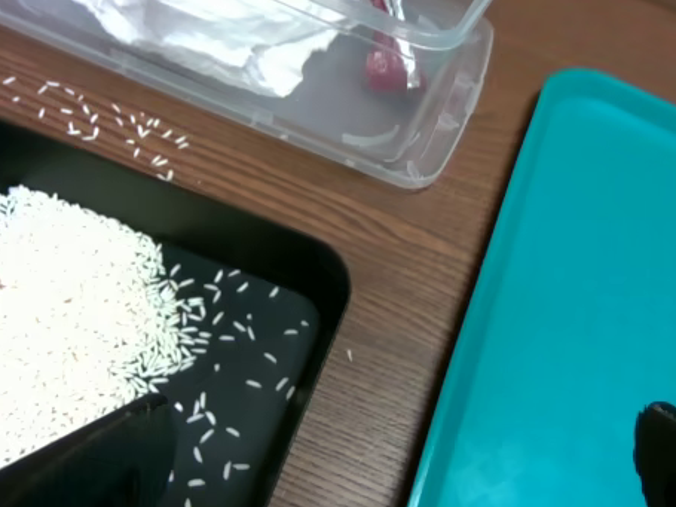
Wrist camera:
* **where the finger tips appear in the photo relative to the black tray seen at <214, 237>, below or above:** below
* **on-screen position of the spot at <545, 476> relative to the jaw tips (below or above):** below
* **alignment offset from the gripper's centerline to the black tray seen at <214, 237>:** left: 9.1cm, down: 2.1cm
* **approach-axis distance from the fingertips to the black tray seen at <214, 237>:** 13.5cm
